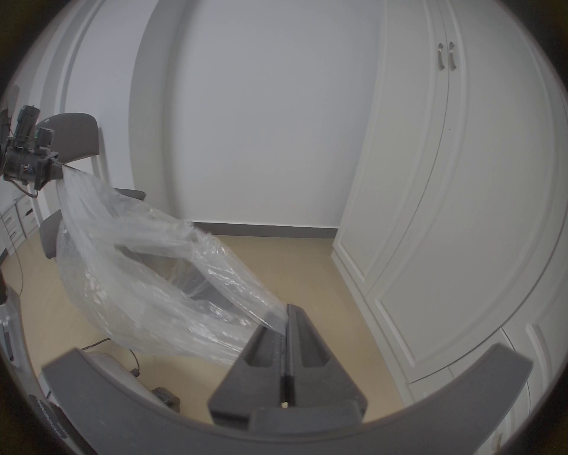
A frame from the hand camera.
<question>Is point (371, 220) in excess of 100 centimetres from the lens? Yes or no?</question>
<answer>No.</answer>
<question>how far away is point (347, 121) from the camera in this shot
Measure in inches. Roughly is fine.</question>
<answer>29 inches.</answer>
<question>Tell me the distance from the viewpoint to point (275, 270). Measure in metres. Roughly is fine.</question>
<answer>0.81 metres.</answer>
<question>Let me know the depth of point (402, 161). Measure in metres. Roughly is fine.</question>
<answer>0.43 metres.</answer>
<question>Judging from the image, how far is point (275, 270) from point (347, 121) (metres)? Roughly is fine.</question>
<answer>0.95 metres.</answer>
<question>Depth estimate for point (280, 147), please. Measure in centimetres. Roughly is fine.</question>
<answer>78 centimetres.</answer>
